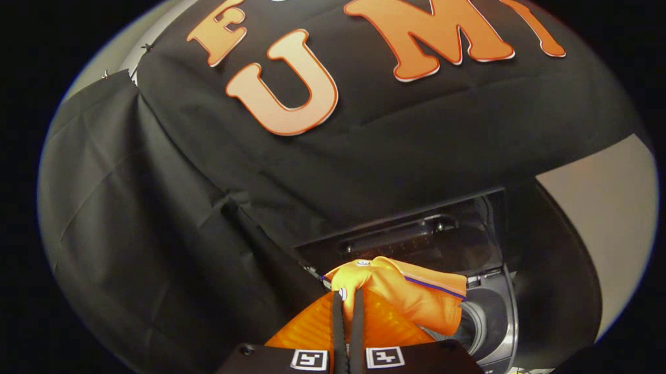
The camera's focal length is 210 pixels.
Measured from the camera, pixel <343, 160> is 67.9 cm away.
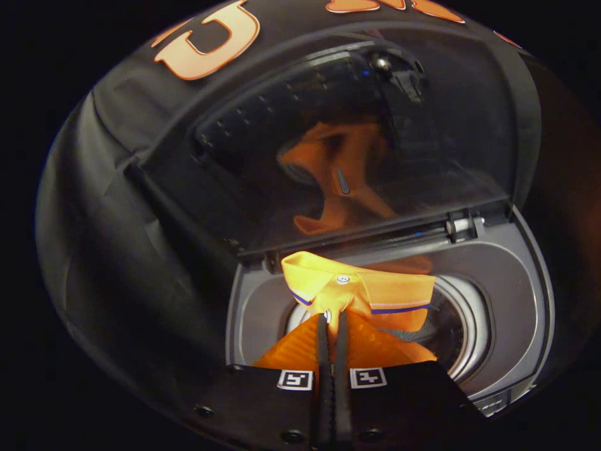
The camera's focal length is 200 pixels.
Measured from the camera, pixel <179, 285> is 52.6 cm away.
